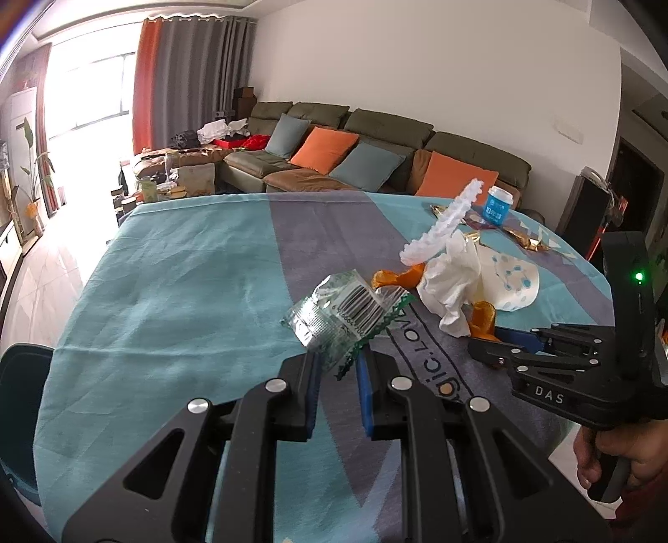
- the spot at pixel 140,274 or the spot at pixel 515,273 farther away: the spot at pixel 515,273
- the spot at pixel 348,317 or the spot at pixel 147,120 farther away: the spot at pixel 147,120
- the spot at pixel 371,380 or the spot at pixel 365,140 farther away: the spot at pixel 365,140
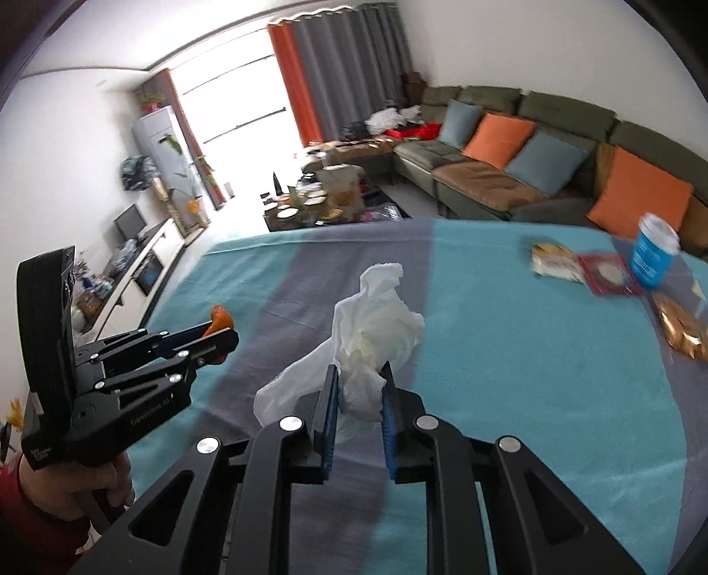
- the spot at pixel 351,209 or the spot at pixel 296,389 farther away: the spot at pixel 351,209
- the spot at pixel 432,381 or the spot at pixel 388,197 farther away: the spot at pixel 388,197
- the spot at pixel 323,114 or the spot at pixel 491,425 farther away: the spot at pixel 323,114
